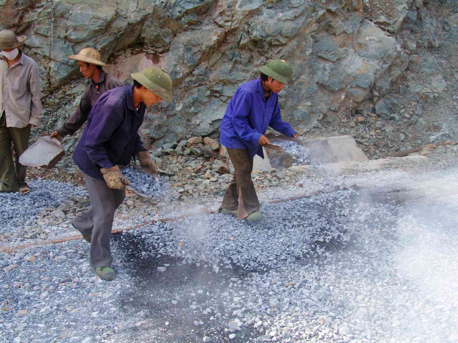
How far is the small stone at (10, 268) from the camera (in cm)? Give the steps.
Endpoints: (3, 270), (17, 264)
Actual size ≈ 14.1 cm
Size in pixels = √((17 - 3)² + (270 - 264)²) = 15 px
Focal length ≈ 390 px
Depth = focal length · actual size / size in pixels = 390 · 14.1 / 15 = 366.6 cm
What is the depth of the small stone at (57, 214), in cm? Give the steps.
Endpoints: (51, 212), (64, 214)
Actual size ≈ 18.1 cm
Size in pixels = √((64 - 51)² + (214 - 212)²) = 13 px
Depth = focal length · actual size / size in pixels = 390 · 18.1 / 13 = 543.0 cm
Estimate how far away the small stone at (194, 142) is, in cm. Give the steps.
Endpoints: (186, 143), (202, 139)
Actual size ≈ 32.7 cm
Size in pixels = √((202 - 186)² + (143 - 139)²) = 16 px
Depth = focal length · actual size / size in pixels = 390 · 32.7 / 16 = 797.1 cm
